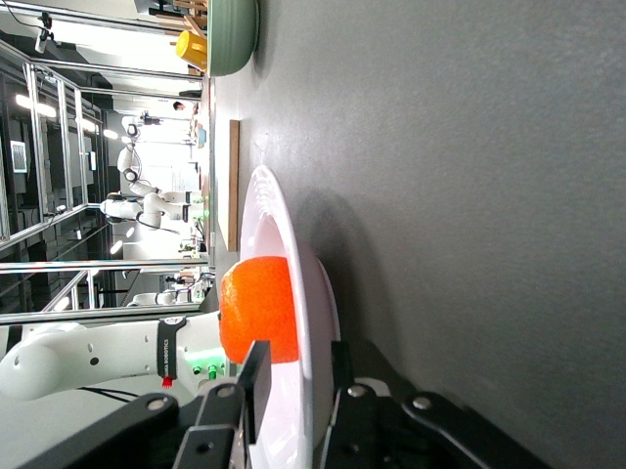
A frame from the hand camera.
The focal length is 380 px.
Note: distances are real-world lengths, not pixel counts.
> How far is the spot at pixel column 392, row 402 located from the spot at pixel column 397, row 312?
35 mm
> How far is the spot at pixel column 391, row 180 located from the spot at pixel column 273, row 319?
96 mm
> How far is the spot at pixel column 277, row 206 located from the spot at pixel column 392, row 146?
67 mm
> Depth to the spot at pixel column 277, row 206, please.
189 mm
